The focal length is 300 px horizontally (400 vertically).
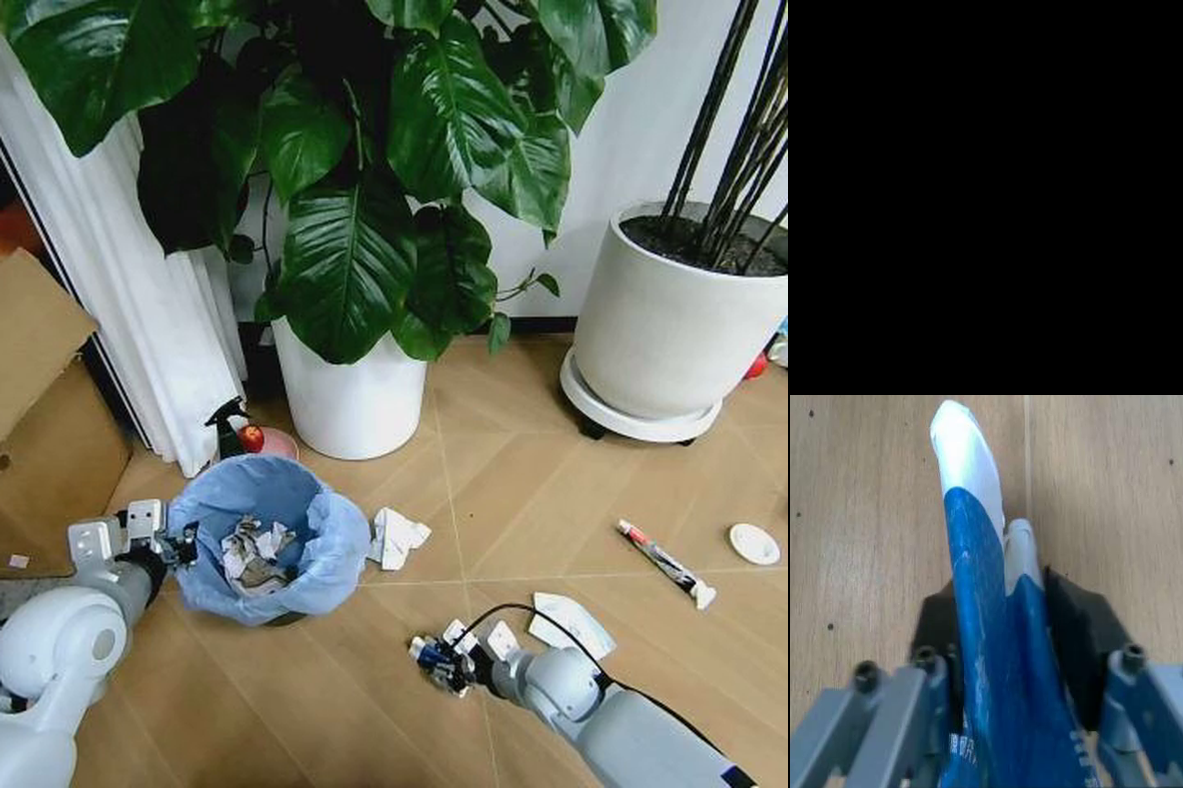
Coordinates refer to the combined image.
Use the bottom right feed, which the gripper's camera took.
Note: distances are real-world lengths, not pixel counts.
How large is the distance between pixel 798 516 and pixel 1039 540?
140 millimetres

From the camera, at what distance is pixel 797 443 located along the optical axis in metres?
0.180

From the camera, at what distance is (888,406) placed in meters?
0.181

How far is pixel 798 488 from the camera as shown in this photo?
17.4 cm

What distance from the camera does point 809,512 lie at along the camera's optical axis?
0.560 ft

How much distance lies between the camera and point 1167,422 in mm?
171

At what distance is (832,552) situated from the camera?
0.165 metres

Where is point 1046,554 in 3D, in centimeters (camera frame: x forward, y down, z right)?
(15.9, -1.5, 3.1)

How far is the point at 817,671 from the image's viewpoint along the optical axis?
15.3 centimetres

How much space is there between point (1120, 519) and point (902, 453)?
0.414ft

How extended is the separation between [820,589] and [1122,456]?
0.580ft

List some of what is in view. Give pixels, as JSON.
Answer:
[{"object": "blue-white wrapper", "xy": [992, 635]}]

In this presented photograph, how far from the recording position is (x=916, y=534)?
0.165 m

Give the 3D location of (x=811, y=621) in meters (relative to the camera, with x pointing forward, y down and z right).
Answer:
(0.158, 0.012, -0.096)

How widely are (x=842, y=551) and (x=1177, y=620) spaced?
178mm
